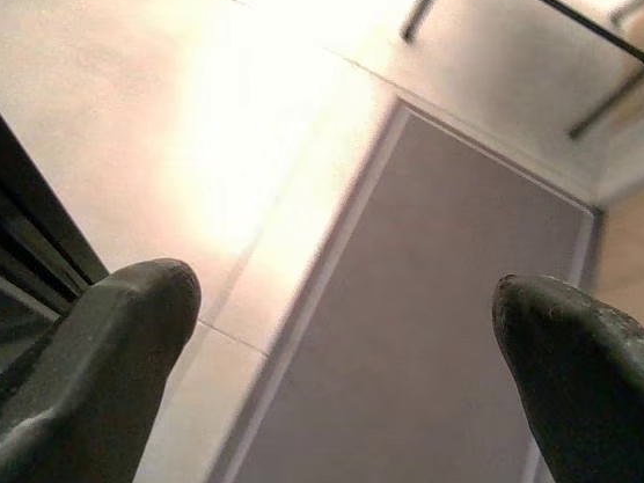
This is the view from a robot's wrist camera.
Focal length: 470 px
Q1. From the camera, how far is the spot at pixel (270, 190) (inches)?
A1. 33.6 inches

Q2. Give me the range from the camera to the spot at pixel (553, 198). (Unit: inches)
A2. 38.8 inches

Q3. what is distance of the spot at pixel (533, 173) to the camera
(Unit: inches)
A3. 38.3 inches

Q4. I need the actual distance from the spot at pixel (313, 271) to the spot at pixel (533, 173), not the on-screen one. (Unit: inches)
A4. 19.8 inches

